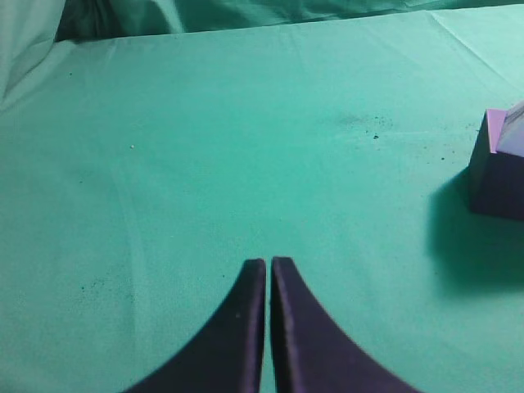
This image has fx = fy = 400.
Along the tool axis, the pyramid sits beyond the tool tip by 7 inches.
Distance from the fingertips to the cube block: 10 inches.
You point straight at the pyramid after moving 7 inches to the right and 0 inches up.
